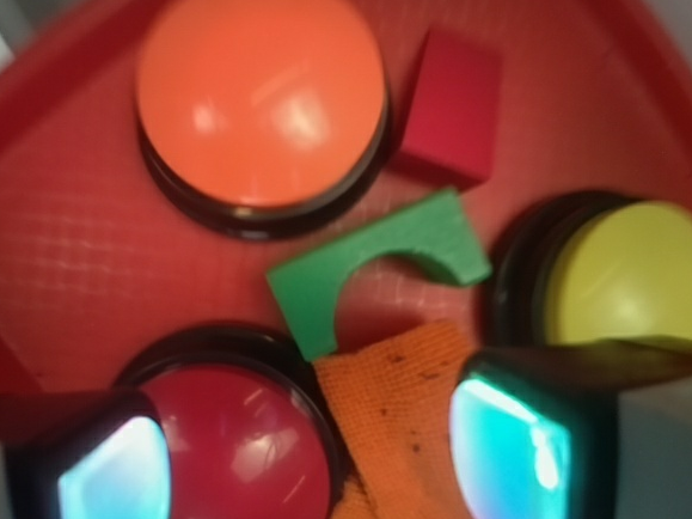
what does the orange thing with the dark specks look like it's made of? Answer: It looks like woven fabric.
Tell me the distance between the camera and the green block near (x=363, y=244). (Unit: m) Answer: 0.11 m
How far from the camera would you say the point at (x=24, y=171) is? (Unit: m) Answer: 0.13 m
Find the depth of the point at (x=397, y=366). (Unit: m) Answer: 0.11 m
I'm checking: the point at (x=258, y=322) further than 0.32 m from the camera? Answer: No
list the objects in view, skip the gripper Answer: three dome buttons, green arch block, red block, orange cloth, red tray
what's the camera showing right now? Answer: A slightly blurry close-up of a red surface holding colored dome buttons, a couple of blocks and a piece of orange cloth, with the gripper's tips at the bottom.
